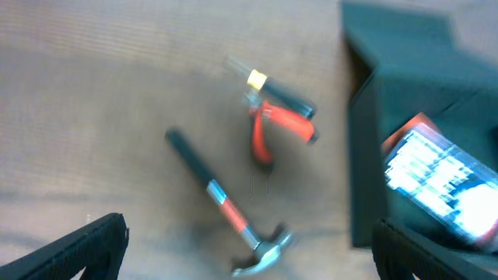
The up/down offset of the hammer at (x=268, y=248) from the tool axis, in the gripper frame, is 129 mm down.
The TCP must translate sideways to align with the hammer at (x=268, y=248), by 18 mm right.
